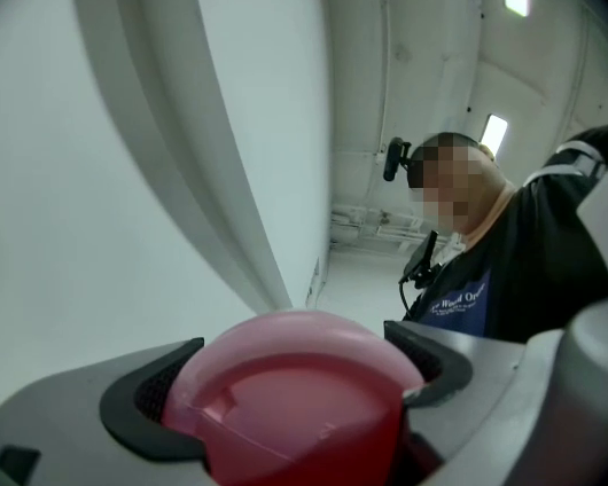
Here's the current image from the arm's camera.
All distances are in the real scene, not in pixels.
As the crow flies, the point at 423,228 to the point at 390,125 is 1.5 m.
Of the point at 224,322 and the point at 390,125, nearest the camera position is the point at 224,322.
Comparing the point at 356,256 and the point at 423,228, the smaller distance from the camera belongs to the point at 423,228.
The point at 207,140 is at a depth of 0.3 m.
